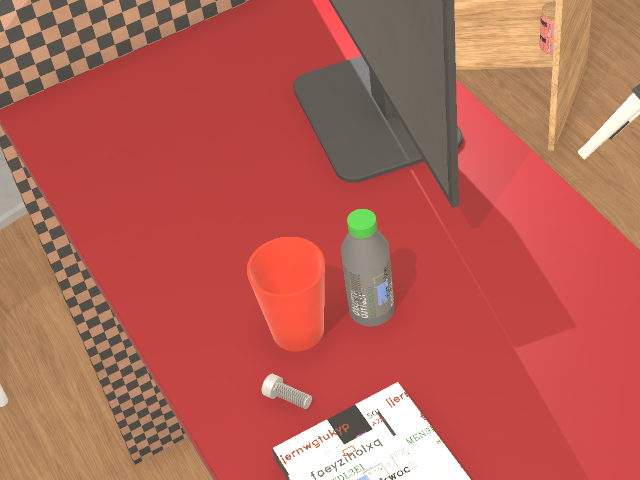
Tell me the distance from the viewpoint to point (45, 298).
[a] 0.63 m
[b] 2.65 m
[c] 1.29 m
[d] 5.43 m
[b] 2.65 m
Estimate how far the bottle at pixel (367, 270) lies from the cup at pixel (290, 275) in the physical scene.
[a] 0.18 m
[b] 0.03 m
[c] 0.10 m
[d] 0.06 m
[c] 0.10 m
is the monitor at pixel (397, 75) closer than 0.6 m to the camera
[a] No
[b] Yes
[a] No
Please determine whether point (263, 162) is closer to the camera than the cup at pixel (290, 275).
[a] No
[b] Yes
[a] No
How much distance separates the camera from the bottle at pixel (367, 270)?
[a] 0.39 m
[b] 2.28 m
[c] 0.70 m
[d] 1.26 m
[d] 1.26 m
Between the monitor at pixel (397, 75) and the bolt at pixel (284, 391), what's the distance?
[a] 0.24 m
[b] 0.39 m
[b] 0.39 m
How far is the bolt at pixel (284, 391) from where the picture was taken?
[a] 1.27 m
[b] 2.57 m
[a] 1.27 m
